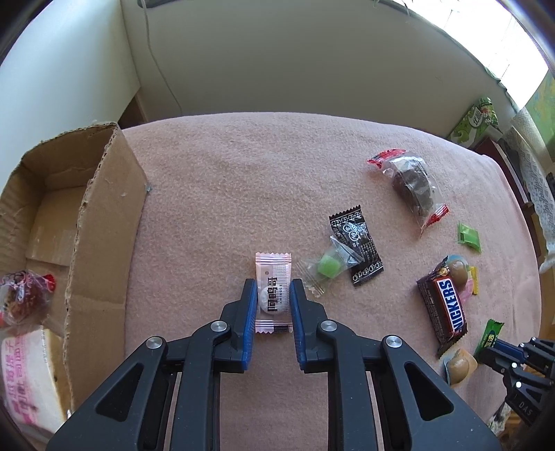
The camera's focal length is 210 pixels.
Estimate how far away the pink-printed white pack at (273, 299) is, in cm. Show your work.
True size ≈ 4.7 cm
Opposite edges: (273, 253), (273, 332)
Apparent size = 332 − 253 = 79 px
Distance from the camera = focal length × true size ÷ apparent size = 210 × 4.7 ÷ 79 = 12.5 cm
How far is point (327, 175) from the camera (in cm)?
16.5
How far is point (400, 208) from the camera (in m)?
0.161
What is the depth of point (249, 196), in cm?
15.0
